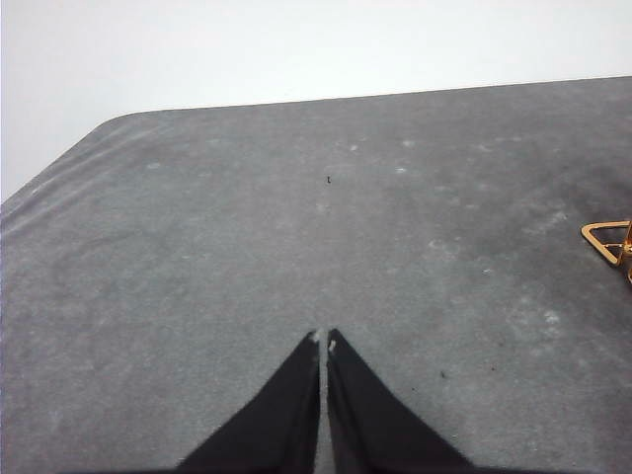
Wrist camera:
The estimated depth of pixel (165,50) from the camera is 0.655 m.
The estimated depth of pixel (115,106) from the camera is 0.699 m.
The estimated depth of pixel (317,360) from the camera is 0.105 m.
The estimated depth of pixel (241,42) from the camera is 0.645 m.
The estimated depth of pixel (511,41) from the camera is 0.634 m.
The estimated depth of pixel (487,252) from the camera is 0.339 m.
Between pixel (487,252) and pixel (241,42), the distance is 0.486 m.
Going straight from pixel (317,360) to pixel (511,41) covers 0.665 m.
